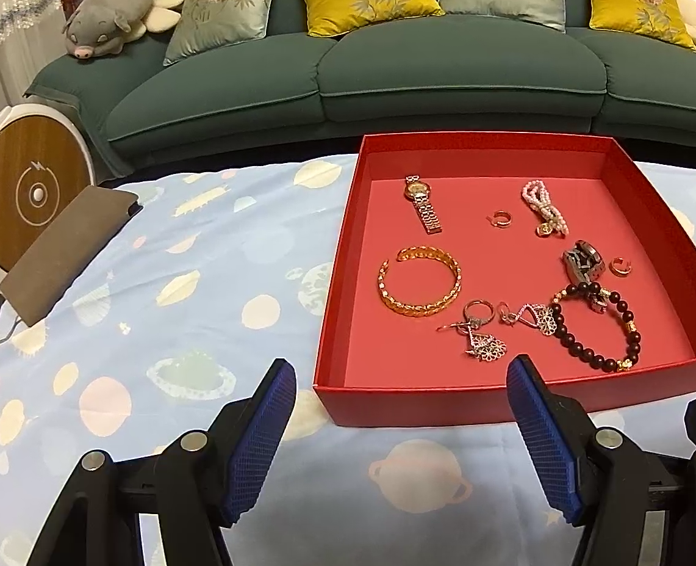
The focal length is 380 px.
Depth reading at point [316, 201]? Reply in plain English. Point [316, 201] sits about 342 millimetres away.
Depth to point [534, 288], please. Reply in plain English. Roughly 236 millimetres.
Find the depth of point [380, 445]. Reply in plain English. About 188 millimetres.
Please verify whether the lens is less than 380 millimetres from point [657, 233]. Yep.
